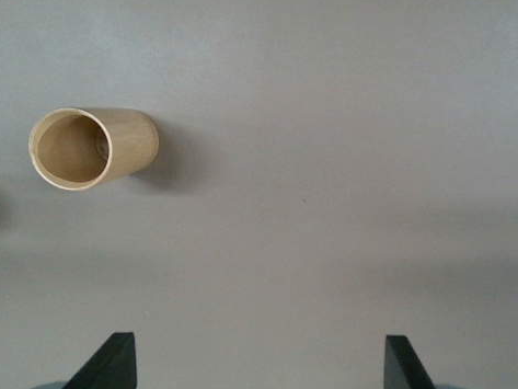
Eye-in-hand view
Quick one: in the hand's frame, is the tan cup at (82, 149) up or down from the tool line, and how far?

0.069 m up

With 0.56 m more along my pointing direction, would I still be short of the tan cup at (82, 149)?

no

Compute the lateral displacement of the tan cup at (82, 149) from the center of the fingertips.

0.215 m to the left

